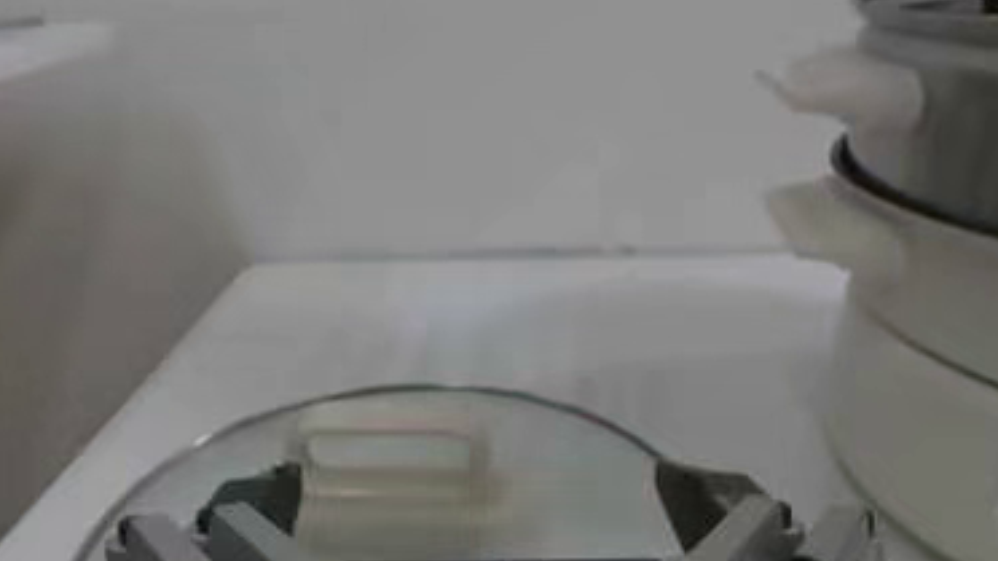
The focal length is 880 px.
**Question:** I'm curious how long the handle located at (846, 87) is. Answer in a sentence.
**Answer:** At full length, the handle located at (846, 87) measures close to 0.056 m.

**Question:** How far from the camera would you say the handle located at (846, 87) is? Answer in a sentence.
**Answer:** As far as I can tell, the handle located at (846, 87) is 0.339 m from the camera.

